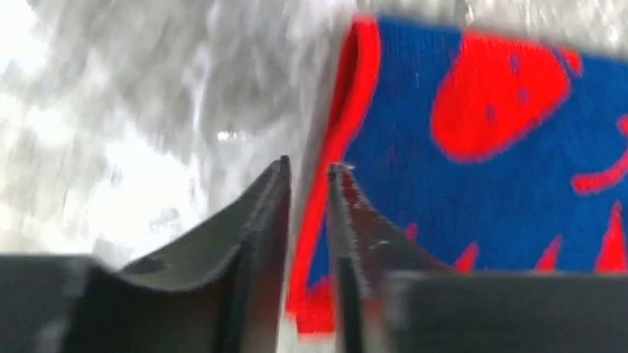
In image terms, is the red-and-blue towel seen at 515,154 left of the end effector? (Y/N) N
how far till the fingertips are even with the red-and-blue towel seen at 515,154 Approximately 3.9 centimeters.
